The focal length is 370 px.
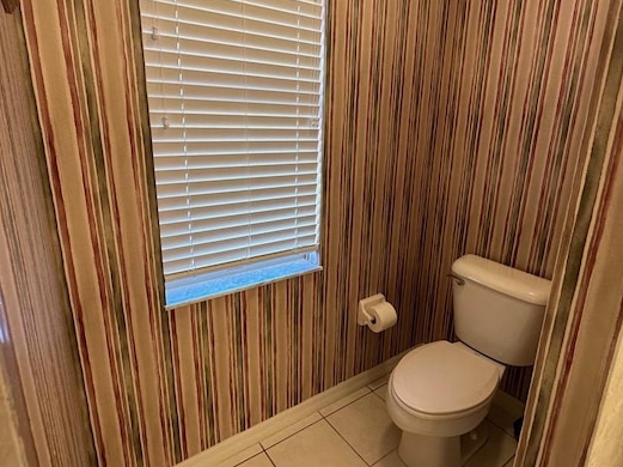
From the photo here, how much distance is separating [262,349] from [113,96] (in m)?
1.09

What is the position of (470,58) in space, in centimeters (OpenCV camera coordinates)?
(76, -83, 169)

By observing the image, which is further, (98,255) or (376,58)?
(376,58)

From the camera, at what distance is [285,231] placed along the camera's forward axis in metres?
1.52

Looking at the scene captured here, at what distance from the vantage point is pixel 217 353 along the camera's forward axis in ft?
4.81

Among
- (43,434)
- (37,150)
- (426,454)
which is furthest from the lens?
(426,454)

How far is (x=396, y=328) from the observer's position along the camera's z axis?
2053 mm

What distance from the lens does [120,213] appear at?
1.15m

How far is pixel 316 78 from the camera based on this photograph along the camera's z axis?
1.41 metres

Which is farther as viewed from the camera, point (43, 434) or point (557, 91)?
point (557, 91)

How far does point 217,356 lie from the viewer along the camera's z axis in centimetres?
147

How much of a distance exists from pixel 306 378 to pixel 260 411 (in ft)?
0.82

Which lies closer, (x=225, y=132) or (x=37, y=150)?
(x=37, y=150)

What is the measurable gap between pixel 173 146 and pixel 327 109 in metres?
0.61

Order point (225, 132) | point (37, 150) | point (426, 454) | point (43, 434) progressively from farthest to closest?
point (426, 454)
point (225, 132)
point (37, 150)
point (43, 434)

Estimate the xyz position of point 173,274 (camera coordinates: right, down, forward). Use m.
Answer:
(-0.48, 0.14, 1.31)

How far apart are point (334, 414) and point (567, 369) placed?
1.43 meters

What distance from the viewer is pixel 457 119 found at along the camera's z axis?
179cm

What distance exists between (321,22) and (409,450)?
1747mm

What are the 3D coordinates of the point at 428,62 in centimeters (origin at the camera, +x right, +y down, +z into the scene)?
(57, -82, 172)

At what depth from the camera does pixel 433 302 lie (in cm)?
207

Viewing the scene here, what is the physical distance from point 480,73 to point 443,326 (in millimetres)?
1320

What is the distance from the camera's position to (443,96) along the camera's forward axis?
181 centimetres
